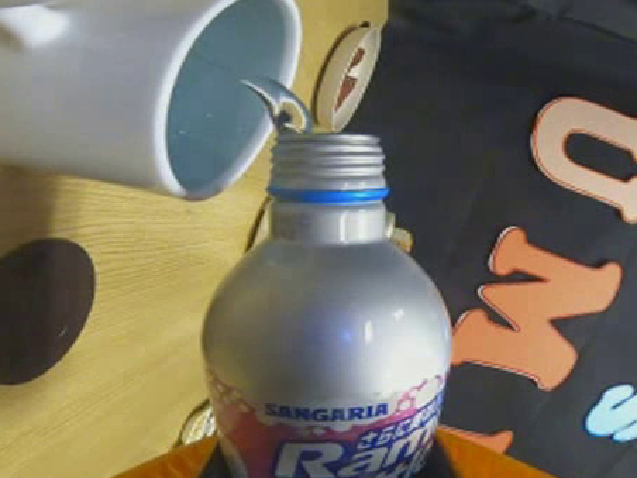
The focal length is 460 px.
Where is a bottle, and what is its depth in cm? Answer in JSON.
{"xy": [324, 325], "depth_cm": 9.3}
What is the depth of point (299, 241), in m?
0.102
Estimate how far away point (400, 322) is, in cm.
9.7
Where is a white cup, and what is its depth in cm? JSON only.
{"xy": [81, 64], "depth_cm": 8.4}
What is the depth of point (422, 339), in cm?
9.9
